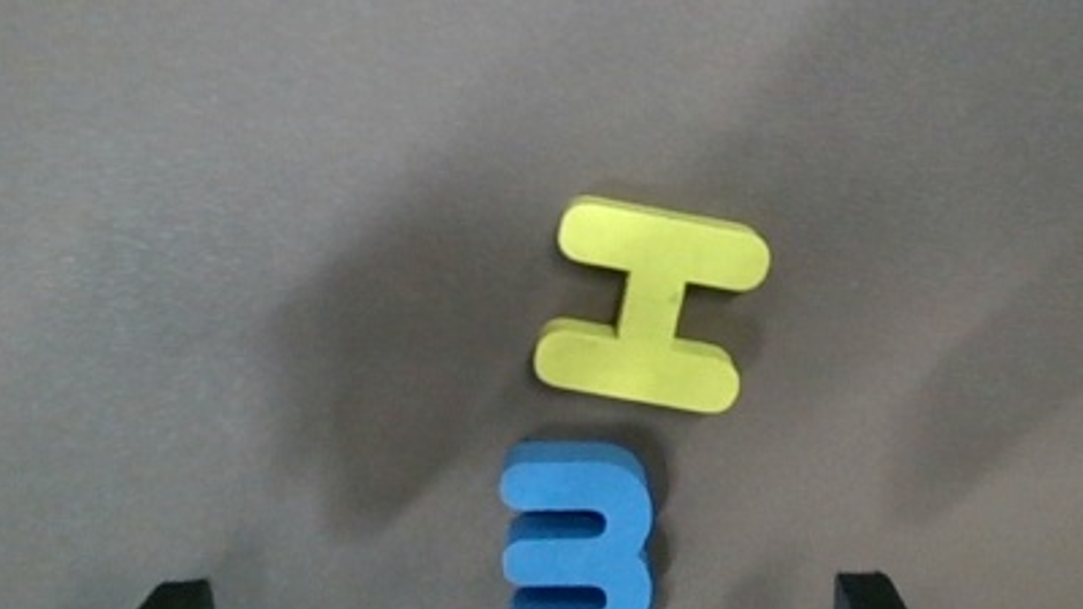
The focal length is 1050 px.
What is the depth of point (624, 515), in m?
0.168
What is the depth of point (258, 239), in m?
0.165
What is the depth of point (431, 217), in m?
0.164
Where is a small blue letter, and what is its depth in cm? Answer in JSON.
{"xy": [575, 491], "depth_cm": 16.7}
